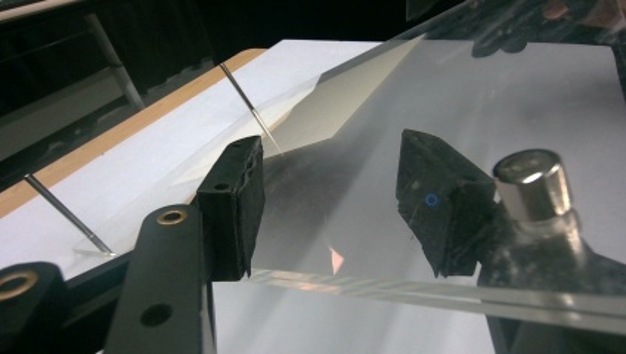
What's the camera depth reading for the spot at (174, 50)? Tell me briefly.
232.4 cm or so.
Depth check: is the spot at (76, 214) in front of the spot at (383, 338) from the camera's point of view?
no
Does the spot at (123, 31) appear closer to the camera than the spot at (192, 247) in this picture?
no
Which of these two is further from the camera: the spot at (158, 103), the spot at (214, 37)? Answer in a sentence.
I'd go with the spot at (214, 37).
